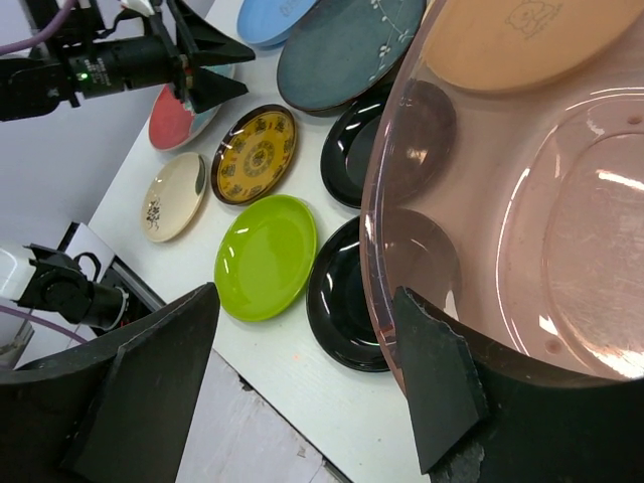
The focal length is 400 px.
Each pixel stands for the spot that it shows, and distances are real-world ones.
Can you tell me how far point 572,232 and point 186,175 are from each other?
21.01 inches

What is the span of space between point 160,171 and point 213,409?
40.8 centimetres

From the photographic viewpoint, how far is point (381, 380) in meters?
0.338

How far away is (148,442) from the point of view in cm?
8.8

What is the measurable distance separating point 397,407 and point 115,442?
285 millimetres

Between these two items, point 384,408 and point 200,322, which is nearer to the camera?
point 200,322

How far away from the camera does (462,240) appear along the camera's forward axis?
1.109 feet

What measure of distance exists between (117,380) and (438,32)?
248 mm

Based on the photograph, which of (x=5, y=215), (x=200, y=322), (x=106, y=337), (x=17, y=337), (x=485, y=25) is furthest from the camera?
(x=17, y=337)

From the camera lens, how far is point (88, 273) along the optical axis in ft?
2.277

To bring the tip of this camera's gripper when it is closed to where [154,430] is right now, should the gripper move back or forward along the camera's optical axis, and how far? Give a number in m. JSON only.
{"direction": "back", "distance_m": 0.058}

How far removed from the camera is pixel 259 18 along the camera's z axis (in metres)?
0.658

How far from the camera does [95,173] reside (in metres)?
0.803

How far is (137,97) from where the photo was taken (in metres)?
0.811

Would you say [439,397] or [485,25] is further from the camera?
[485,25]

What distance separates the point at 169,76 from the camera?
1.490ft

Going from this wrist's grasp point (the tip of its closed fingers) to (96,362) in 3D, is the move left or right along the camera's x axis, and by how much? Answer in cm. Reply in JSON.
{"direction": "left", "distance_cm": 3.6}

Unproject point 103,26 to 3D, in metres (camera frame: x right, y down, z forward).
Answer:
(-0.235, -0.237, 0.418)

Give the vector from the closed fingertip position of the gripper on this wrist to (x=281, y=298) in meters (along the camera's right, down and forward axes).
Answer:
(-0.038, 0.038, 0.272)

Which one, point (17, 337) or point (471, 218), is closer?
point (471, 218)

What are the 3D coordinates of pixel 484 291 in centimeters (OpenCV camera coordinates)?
(13.0, 3.5, 31.5)

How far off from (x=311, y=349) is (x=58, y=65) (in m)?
0.384

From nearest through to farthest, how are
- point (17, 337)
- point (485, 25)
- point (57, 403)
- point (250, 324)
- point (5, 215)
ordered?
point (57, 403)
point (485, 25)
point (250, 324)
point (5, 215)
point (17, 337)

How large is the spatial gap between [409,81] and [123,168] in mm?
714

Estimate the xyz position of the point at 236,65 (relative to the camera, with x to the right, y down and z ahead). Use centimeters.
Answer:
(-14.3, -30.5, 65.7)

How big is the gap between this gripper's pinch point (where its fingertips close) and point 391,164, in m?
0.108

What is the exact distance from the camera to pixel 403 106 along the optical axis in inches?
8.95
